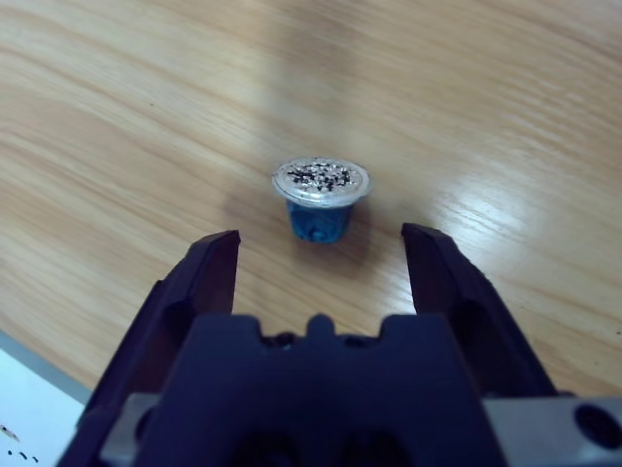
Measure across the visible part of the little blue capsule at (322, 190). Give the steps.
Real size ≈ 3.3 cm
Endpoints: (322, 158), (322, 242)
Size in pixels = 242 - 158 = 84 px
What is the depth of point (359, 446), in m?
0.041
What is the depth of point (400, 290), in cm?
12.7
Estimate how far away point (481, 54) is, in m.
0.096
